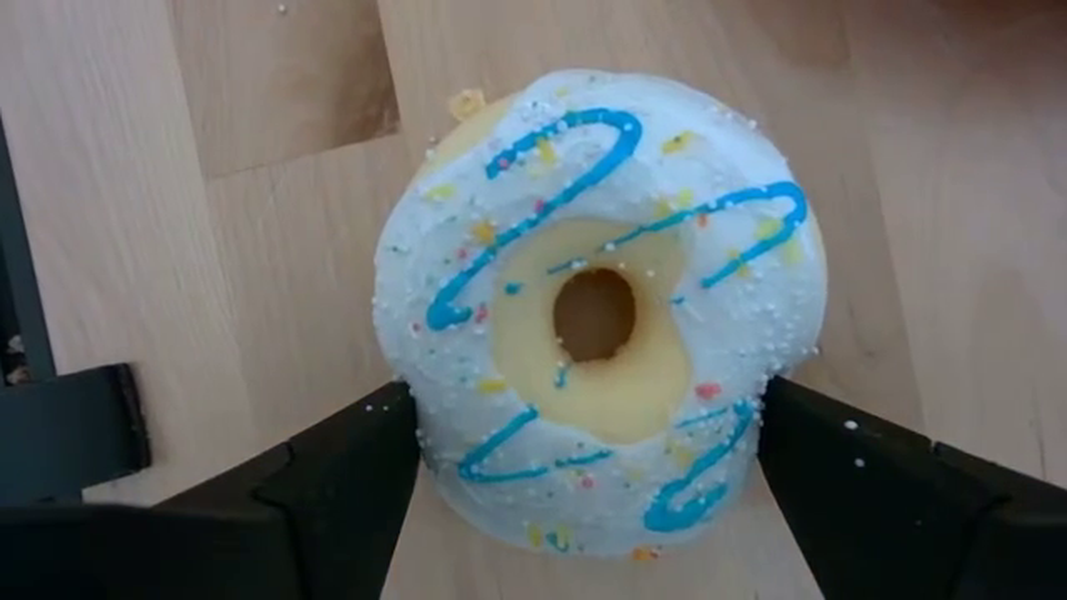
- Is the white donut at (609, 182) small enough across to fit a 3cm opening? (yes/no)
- no
